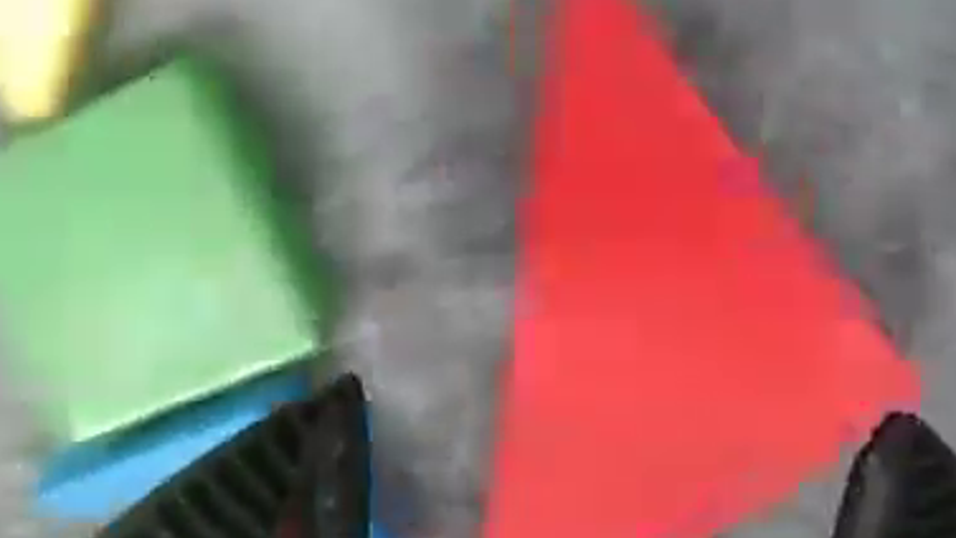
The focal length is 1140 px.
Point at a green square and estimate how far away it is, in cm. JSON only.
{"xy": [133, 244], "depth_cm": 12.9}
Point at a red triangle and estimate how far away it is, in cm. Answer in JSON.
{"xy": [701, 364], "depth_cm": 14.0}
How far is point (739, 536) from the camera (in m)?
0.154
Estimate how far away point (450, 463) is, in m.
0.151
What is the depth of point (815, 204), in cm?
13.6
